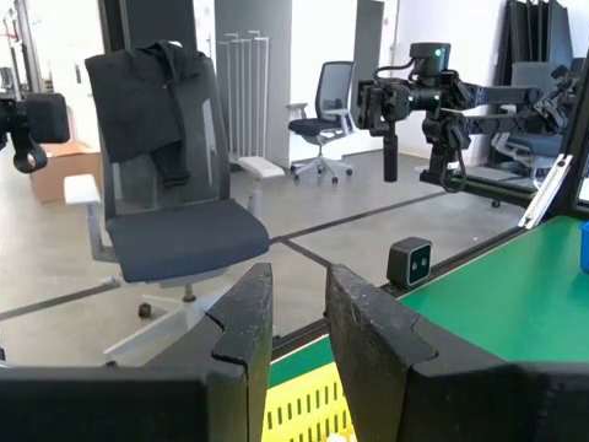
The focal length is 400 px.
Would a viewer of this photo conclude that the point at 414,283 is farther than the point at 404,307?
Yes

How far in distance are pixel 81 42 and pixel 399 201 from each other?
3.046 m

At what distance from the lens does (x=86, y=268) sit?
232.6 centimetres

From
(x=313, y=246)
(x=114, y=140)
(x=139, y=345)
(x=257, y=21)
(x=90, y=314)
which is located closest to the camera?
(x=114, y=140)

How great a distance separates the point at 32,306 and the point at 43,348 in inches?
15.63

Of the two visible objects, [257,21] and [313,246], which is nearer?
[313,246]

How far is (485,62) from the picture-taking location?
13.630 feet

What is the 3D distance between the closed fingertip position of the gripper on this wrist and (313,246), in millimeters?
2520

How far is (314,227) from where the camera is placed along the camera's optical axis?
2918 millimetres

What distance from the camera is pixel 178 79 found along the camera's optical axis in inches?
45.41

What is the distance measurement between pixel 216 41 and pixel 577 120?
3777 mm

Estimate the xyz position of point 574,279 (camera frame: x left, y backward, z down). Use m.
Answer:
(-0.342, -0.502, 0.071)

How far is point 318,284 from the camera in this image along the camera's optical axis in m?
2.155

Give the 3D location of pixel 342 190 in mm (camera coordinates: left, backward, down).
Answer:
(-450, -3793, -282)

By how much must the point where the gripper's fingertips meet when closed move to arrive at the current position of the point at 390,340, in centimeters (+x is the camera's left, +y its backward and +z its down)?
(-1.2, 4.3, 0.1)

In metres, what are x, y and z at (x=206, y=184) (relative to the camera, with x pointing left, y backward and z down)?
(0.292, -1.308, -0.120)

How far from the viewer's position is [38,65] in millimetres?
3669

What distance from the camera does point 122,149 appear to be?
3.550ft

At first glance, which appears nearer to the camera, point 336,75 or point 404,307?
point 404,307

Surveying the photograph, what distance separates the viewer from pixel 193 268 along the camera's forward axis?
3.508 ft

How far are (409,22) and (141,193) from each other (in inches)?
170.77

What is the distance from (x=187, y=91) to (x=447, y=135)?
761 millimetres

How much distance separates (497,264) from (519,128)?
54.6 centimetres

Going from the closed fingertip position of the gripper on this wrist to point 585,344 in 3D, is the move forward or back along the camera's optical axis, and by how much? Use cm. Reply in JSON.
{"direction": "forward", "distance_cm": 27.2}

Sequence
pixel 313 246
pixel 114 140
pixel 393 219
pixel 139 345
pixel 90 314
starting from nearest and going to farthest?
1. pixel 114 140
2. pixel 139 345
3. pixel 90 314
4. pixel 313 246
5. pixel 393 219

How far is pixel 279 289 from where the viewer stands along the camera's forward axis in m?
2.082

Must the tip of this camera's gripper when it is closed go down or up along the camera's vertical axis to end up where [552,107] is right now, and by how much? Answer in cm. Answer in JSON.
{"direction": "up", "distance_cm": 27.7}
